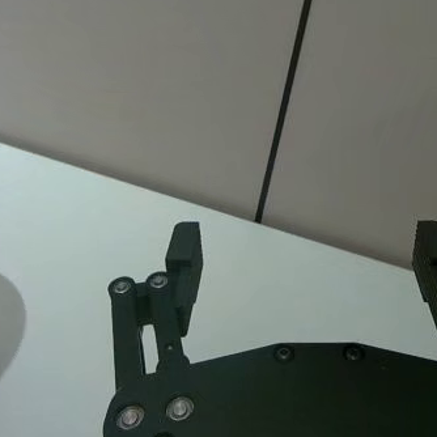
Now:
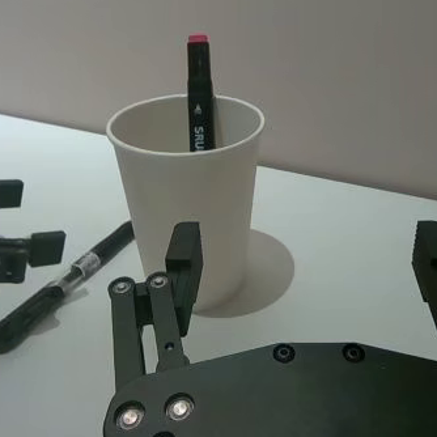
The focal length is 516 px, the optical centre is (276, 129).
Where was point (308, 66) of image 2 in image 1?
[90, 36]
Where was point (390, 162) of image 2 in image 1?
[196, 168]
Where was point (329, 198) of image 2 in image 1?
[111, 210]
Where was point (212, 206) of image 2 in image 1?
out of view
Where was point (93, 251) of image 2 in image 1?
out of view
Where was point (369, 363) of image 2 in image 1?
on the gripper
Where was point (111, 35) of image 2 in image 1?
out of view
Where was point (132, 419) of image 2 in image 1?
on the gripper
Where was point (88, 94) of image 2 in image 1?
out of view
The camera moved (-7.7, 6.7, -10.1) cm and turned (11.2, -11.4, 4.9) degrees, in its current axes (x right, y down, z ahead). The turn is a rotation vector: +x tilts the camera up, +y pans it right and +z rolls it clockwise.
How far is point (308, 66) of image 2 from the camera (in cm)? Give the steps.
Match in image 1: (90, 36)
Lens distortion: small
Corrected for the turn = (90, 36) rotated by (-11.2, 11.4, -4.9) degrees = (199, 151)
Parallax in x = 199 - 308 = -109 px
Pixels from centre = 199 - 276 = -77 px
Depth = (focal length * move right - pixels from centre * move ahead) / parallax = (516 * (-7.7) - (-77) * (-10.1)) / (-109) = (-3973.2 - 777.7) / (-109) = -4750.9 / (-109) = 43.6 cm
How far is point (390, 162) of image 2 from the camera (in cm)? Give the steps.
Match in image 1: (196, 168)
Lens distortion: small
Corrected for the turn = (196, 168) rotated by (-11.2, 11.4, -4.9) degrees = (307, 274)
Parallax in y = 274 - 162 = 112 px
Pixels from centre = 274 - 129 = 145 px
Depth = (focal length * move down - pixels from centre * move ahead) / parallax = (516 * 6.7 - 145 * (-10.1)) / 112 = (3457.2 - (-1464.5)) / 112 = 4921.7 / 112 = 43.9 cm
